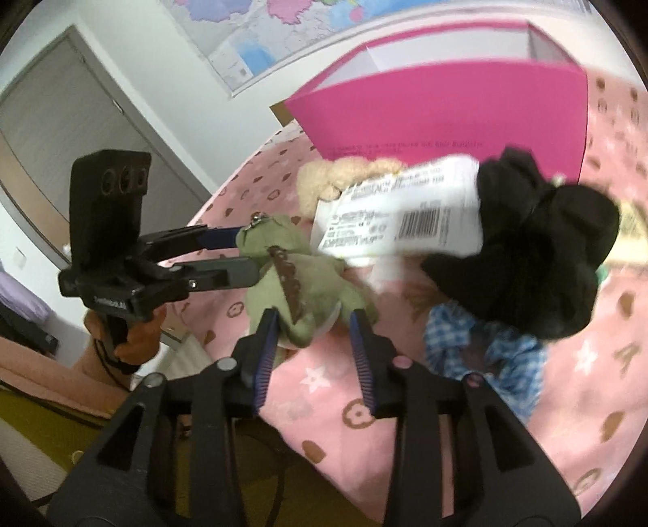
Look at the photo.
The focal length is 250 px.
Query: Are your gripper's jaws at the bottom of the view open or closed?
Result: Open
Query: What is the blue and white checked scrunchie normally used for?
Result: Tying up hair
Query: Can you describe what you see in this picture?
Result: Black gripper jaws face a pink patterned cloth holding a green plush toy, a cream plush, a white labelled packet, black and blue checked scrunchies and a pink box, while a hand holds another black gripper device on the left.
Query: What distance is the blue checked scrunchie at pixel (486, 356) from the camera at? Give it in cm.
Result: Close to 9.6 centimeters.
